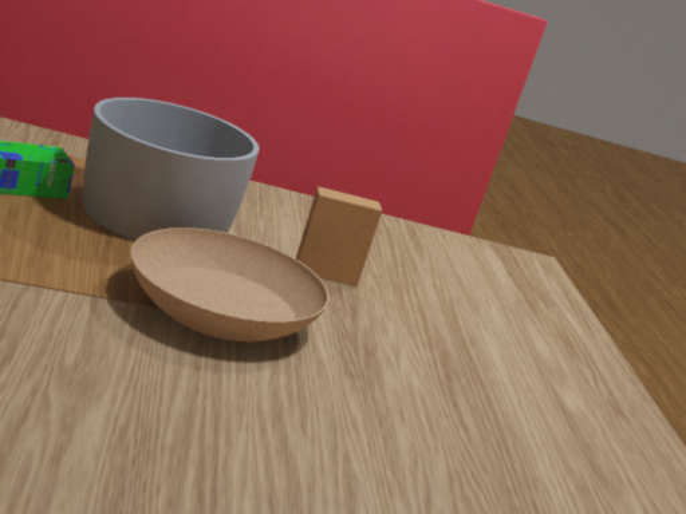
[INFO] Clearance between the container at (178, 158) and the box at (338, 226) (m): 0.056
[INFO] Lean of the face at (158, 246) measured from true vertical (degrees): 33
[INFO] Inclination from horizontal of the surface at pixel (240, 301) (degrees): 0
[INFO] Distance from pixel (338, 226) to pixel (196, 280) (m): 0.139
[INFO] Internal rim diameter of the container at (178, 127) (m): 0.130
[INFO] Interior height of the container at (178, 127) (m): 0.077
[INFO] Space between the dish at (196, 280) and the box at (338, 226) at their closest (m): 0.046
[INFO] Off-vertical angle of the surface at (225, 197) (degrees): 4
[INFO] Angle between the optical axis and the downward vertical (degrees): 69
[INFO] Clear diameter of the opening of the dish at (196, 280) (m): 0.145
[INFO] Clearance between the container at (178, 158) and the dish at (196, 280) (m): 0.022
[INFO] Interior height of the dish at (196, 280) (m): 0.025
